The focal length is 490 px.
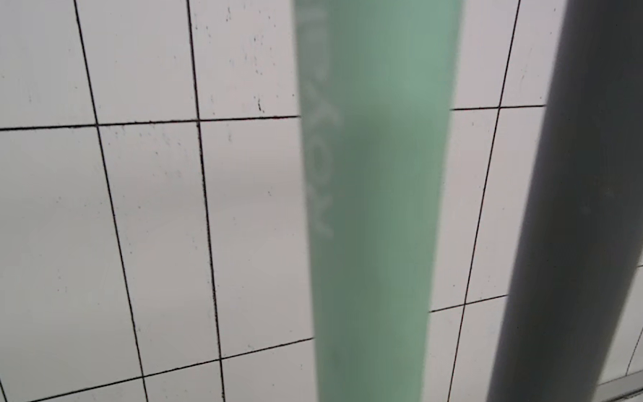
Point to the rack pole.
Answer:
[603, 202]

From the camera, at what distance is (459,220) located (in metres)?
0.379

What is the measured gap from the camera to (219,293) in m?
0.324

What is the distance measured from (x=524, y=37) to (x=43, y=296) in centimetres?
34.1

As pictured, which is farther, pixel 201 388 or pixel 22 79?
pixel 201 388

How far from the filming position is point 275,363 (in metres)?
0.362

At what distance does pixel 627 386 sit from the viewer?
0.502 meters

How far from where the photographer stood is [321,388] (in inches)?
2.10

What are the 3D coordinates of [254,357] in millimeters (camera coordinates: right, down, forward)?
(-48, 109, 352)

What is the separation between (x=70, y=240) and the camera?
279 millimetres

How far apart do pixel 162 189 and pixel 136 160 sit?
0.068 feet

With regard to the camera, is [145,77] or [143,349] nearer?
[145,77]

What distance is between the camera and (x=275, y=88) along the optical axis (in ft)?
0.965

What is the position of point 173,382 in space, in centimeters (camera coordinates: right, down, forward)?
(-10.2, 12.0, 33.4)

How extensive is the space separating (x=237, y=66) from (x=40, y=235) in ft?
0.453

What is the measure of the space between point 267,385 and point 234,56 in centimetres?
22.3

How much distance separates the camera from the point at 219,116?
0.287 metres

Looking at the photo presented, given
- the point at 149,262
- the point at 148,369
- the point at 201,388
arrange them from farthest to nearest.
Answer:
1. the point at 201,388
2. the point at 148,369
3. the point at 149,262
